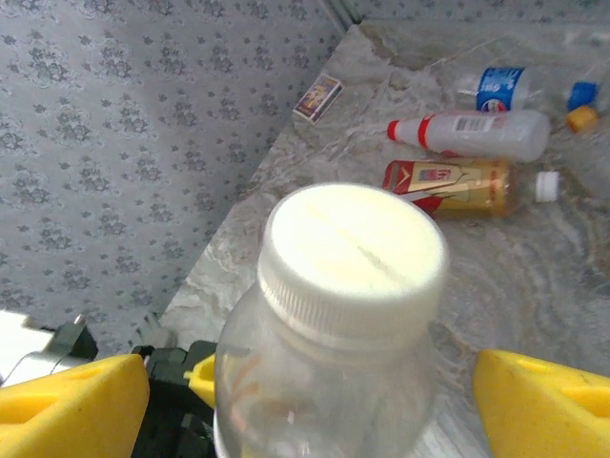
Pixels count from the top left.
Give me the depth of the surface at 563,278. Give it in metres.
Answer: 0.37 m
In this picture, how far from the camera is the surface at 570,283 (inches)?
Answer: 14 in
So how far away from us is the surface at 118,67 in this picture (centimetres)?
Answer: 56 cm
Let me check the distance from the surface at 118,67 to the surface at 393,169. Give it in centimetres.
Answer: 44 cm
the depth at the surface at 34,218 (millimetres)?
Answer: 575 mm
